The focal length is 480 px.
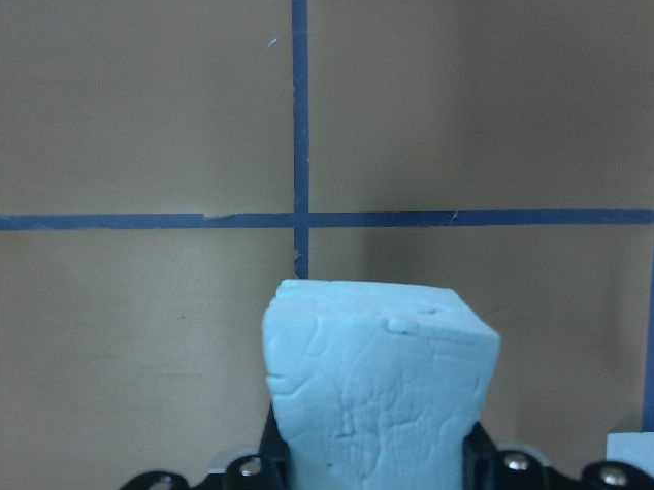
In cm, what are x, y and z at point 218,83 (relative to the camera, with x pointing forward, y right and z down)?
(30.1, -6.8, -10.2)

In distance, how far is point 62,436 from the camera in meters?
0.322

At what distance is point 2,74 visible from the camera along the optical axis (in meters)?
0.298

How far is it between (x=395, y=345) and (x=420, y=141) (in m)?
0.205

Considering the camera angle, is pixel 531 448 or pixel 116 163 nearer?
pixel 116 163

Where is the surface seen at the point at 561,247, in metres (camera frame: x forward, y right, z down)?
(0.315, 0.155, 0.001)

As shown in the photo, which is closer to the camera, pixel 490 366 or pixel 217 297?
pixel 490 366

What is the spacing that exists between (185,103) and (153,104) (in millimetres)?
20

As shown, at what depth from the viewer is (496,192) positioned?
310 millimetres

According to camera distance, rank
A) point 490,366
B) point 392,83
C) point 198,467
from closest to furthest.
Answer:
point 490,366, point 392,83, point 198,467

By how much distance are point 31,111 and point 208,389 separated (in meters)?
0.211

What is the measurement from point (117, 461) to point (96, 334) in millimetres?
89

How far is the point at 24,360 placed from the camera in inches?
12.47

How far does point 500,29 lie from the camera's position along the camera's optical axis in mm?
299

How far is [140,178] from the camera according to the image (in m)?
0.306

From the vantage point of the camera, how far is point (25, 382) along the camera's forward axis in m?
0.318

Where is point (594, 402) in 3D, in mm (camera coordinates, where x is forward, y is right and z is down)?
(326, 184, 109)

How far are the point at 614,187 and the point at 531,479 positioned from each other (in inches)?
10.41

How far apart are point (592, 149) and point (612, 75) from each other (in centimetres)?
4.8

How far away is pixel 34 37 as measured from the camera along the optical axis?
0.296 metres

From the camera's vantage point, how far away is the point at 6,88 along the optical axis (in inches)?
11.78

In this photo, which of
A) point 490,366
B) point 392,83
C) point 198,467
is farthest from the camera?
point 198,467
